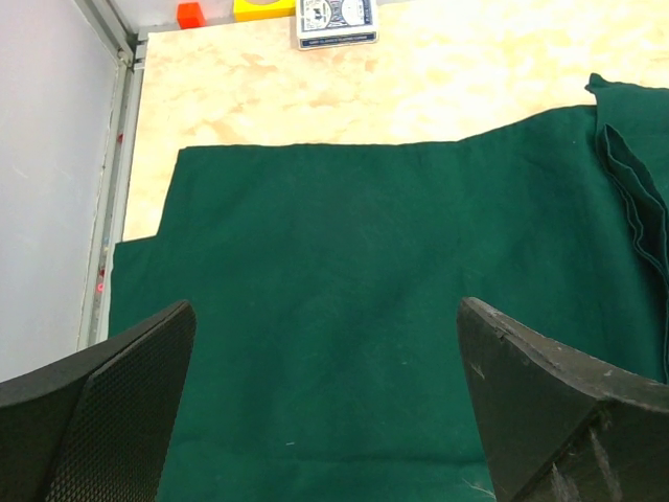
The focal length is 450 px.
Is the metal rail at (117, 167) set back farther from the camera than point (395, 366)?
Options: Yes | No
Yes
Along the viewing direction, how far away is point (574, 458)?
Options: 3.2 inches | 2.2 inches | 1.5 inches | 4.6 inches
3.2 inches
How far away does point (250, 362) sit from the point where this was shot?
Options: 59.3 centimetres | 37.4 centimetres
37.4 centimetres
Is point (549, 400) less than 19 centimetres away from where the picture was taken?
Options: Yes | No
Yes
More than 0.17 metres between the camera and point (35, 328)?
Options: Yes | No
Yes
